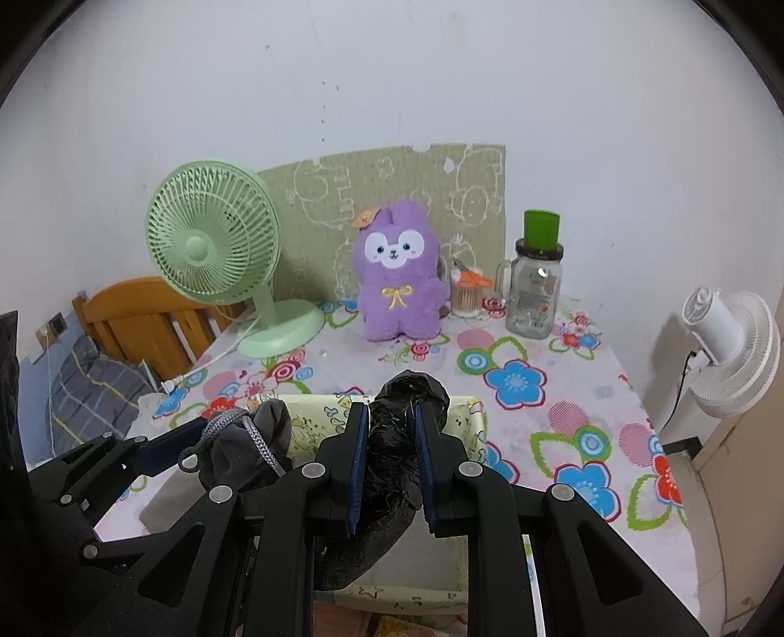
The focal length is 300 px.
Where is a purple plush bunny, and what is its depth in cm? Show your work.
Location: (396, 253)
Edge pixels: (357, 276), (436, 267)
Size in the image = √((436 − 357)² + (276 − 267)²) = 80 px
Actual size ≈ 12.2 cm
Depth = focal length × actual size / size in the image = 300 × 12.2 / 80 = 45.8 cm
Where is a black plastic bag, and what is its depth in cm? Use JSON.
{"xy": [390, 489], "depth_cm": 10.0}
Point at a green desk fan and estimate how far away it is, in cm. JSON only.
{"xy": [210, 224], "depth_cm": 30.5}
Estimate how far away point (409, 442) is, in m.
0.11
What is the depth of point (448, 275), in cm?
49.3
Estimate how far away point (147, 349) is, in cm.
74.8
